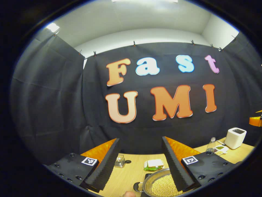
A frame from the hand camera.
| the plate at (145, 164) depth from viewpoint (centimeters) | 46.9 |
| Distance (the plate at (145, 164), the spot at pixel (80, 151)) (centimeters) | 76.3 |
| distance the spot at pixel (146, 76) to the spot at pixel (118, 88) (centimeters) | 28.2 |
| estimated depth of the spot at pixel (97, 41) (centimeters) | 121.1 |
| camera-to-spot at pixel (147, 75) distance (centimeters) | 74.4 |
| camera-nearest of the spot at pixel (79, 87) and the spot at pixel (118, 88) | spot at pixel (118, 88) |
